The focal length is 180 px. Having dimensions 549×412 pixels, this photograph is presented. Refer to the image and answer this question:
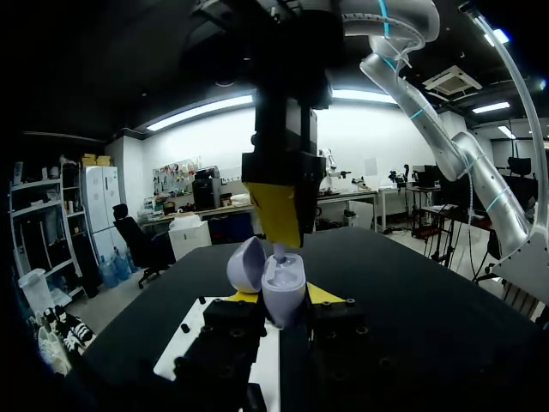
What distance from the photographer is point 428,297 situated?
207 mm

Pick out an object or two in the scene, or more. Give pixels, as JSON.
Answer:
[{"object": "lid", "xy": [244, 263]}, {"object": "case", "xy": [283, 287]}, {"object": "small white earbud", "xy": [278, 252]}]

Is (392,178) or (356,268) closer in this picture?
(356,268)

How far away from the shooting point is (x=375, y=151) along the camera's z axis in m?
2.891

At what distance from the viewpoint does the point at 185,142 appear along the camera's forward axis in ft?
9.400

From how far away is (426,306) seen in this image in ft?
0.620

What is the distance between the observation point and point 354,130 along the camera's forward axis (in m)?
2.864

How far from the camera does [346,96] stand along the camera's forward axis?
2557mm

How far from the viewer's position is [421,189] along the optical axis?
6.487ft

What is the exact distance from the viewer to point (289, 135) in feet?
0.234

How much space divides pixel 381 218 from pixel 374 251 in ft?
9.612

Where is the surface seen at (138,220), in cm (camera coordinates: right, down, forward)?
(-271.9, 7.1, 249.3)

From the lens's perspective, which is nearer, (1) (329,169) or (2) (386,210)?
(1) (329,169)

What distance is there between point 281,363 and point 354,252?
0.350 metres

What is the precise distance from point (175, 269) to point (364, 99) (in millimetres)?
3884

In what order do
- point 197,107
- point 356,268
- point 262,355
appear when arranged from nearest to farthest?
1. point 262,355
2. point 356,268
3. point 197,107

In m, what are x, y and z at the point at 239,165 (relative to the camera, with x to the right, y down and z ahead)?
(-0.808, -0.871, 2.939)

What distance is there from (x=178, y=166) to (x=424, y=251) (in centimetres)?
418.8
